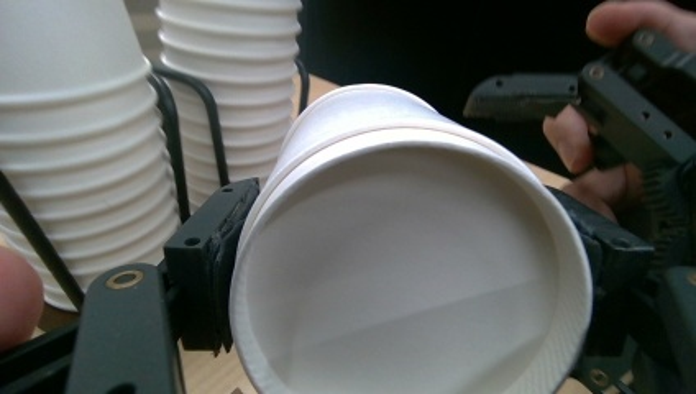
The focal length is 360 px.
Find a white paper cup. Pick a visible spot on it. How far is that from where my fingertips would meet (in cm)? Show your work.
Where the fingertips would meet: at (378, 220), depth ≈ 11.4 cm
White paper cup: at (412, 260), depth ≈ 7.0 cm
Forward = object depth − fingertip depth = 7.0 − 11.4 = -4.4 cm
Right of the fingertips ≈ 0.3 cm
Down from the fingertips ≈ 0.5 cm
Distance = √(forward² + right² + down²) = √((-4.4)² + 0.3² + 0.5²) = 4.4 cm
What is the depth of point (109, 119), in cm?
15.7
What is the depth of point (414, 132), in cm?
6.6
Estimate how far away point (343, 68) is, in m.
1.45
